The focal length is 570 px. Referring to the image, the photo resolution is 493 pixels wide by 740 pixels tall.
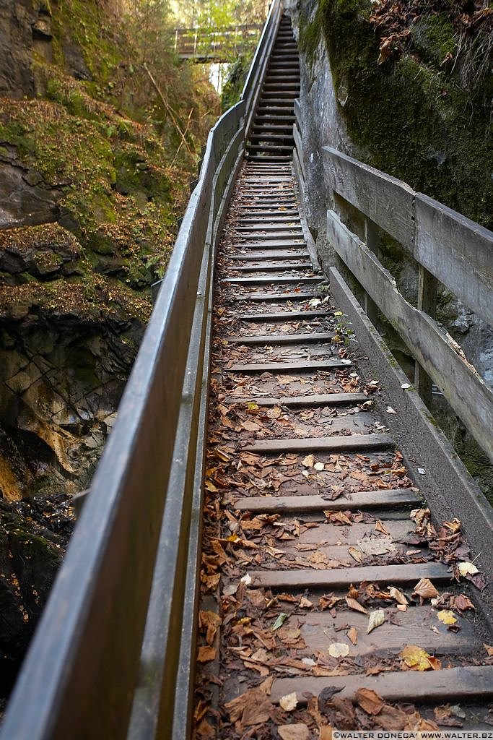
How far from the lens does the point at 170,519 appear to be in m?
2.06

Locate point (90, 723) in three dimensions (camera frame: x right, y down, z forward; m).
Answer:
(-0.26, 0.60, 0.97)

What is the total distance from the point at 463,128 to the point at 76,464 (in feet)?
35.5

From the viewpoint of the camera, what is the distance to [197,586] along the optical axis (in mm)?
2475

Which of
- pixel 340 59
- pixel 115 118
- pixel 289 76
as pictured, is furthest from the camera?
pixel 289 76

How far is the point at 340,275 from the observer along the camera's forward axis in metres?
5.94

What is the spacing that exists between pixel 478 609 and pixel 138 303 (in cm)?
1189

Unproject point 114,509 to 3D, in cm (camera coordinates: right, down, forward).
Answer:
(-25, 27, 109)

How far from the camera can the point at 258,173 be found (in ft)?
46.6

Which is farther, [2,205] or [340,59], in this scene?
[2,205]

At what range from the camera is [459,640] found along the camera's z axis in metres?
2.47

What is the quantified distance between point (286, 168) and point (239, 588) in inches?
530

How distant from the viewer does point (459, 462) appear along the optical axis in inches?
118

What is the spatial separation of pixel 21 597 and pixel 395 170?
8272mm

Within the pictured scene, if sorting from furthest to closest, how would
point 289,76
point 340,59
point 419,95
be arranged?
point 289,76 → point 340,59 → point 419,95

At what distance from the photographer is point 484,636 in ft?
8.14

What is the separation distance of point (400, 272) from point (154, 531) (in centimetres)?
452

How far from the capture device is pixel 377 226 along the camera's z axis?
4.76 meters

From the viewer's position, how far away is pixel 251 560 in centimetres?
296

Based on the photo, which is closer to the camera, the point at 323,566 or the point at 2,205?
the point at 323,566

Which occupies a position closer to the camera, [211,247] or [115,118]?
[211,247]

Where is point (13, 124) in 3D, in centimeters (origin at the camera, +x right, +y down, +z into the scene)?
(-576, -605, 1408)

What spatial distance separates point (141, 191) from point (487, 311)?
14757 mm
